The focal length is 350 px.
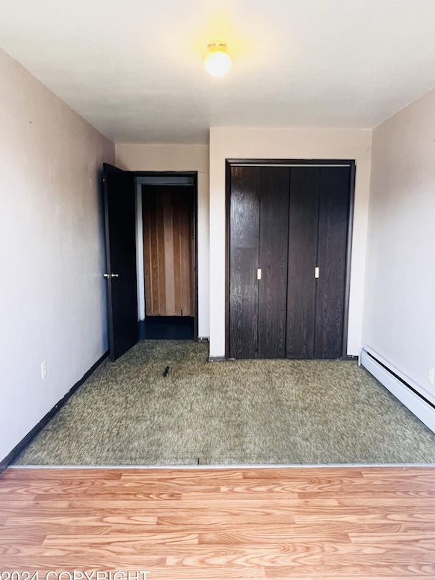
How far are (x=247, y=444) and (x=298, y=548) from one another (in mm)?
801

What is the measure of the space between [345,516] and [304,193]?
2.97 meters

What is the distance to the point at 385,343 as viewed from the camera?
331cm

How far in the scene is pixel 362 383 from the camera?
3327 millimetres

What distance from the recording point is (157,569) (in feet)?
4.89

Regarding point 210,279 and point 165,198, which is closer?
point 210,279

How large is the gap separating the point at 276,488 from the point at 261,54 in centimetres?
252

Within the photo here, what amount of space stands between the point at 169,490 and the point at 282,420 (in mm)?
1052

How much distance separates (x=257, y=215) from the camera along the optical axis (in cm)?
377

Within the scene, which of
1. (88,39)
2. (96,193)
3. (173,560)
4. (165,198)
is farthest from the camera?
(165,198)

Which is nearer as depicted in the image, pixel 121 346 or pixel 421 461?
pixel 421 461

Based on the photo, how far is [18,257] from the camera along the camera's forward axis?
88.1 inches

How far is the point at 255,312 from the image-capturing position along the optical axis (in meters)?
3.91

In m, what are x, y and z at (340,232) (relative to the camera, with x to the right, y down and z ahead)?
(1.34, -0.63, 3.79)

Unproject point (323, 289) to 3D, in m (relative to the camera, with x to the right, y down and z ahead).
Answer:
(1.17, 0.00, 3.85)

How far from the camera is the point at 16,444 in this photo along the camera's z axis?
7.32 ft

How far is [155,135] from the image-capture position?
394cm

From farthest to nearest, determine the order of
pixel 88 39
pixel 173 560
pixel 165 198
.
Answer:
pixel 165 198 > pixel 88 39 > pixel 173 560

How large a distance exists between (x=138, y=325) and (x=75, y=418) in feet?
7.65

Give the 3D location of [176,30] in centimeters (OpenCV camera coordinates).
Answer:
(-22, -139, 188)

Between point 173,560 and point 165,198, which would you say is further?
point 165,198

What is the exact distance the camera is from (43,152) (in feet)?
8.44

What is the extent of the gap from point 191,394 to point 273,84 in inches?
101
